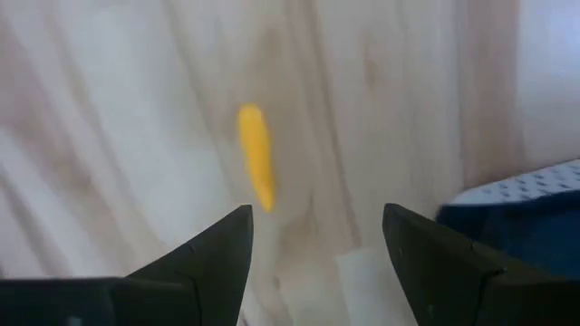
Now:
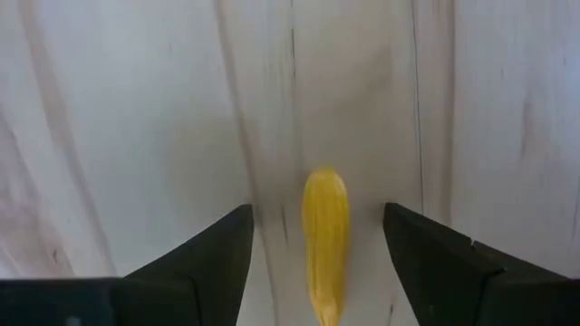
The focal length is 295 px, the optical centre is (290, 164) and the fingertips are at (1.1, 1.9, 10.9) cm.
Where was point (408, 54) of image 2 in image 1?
[286, 28]
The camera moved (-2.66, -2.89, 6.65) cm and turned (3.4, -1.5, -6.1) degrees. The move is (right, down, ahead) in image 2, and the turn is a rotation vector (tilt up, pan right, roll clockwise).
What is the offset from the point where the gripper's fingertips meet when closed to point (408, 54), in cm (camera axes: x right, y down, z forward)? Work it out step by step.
Same point in image 1: (286, 28)
Lens distortion: small
Without the rotation = (286, 28) rotated by (-3.4, 1.5, 6.1) degrees = (307, 49)
Disparity in x = 307 − 408 = -101 px
Pixels from centre = 307 − 290 = 17 px
Depth = (focal length × move right − pixels from centre × move ahead) / disparity = (295 × (-2.66) − 17 × 6.65) / (-101) = (-784.7 − 113.05) / (-101) = -897.75 / (-101) = 8.9 cm
Right of the camera = (x − centre x) × depth / focal length = (408 − 290) × 8.9 / 295 = 3.6 cm
Down from the camera = (y − centre y) × depth / focal length = (54 − 164) × 8.9 / 295 = -3.3 cm
From the fingertips = (right, down, depth) − fingertips = (3.6, -3.3, 8.9) − (1.1, 1.9, 10.9) = (2.5, -5.2, -2.0) cm
Between the fingers? no
